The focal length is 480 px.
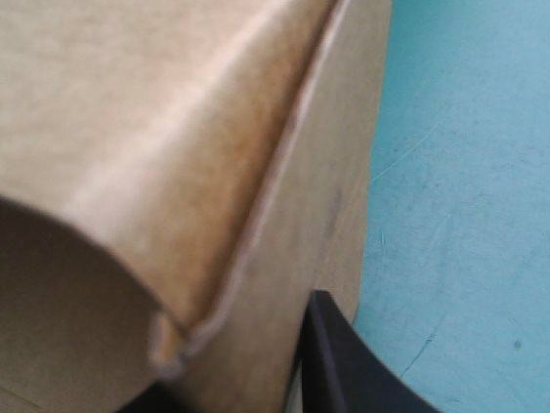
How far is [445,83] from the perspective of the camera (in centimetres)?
29.0

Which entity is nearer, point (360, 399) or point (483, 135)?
point (360, 399)

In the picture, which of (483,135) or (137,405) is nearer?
(137,405)

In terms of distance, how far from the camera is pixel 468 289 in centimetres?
23.3

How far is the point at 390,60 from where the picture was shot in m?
0.304

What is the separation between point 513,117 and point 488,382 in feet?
0.473

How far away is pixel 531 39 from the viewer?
0.293 m

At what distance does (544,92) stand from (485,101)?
3.2cm

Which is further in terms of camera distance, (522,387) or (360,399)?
(522,387)

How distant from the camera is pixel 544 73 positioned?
0.280 m

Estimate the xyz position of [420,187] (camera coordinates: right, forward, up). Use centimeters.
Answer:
(7.9, 26.1, 1.0)

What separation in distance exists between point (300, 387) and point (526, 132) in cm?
21.7

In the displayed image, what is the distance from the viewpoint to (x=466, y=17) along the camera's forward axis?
0.310 meters

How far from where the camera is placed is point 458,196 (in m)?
0.255

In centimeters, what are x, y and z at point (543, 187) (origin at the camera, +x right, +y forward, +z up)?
(13.7, 24.9, 1.0)

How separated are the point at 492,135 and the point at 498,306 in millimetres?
96

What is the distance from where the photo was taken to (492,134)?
269mm

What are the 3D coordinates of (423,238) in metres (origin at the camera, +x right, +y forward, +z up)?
(0.076, 0.248, -0.016)

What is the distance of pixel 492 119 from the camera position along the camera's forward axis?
27.3 cm

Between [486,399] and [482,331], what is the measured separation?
2.9cm

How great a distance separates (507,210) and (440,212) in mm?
32
